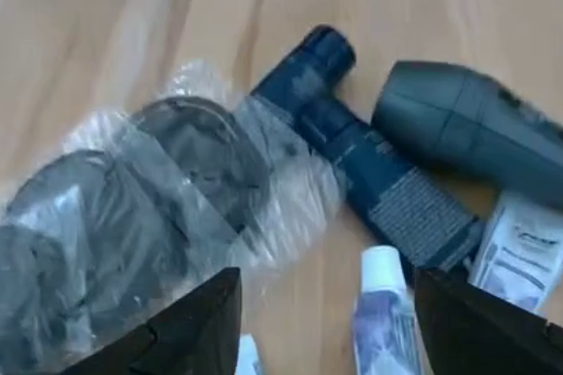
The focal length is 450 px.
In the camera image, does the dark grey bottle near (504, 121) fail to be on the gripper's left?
yes
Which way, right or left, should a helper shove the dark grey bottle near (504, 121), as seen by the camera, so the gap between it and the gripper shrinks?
left
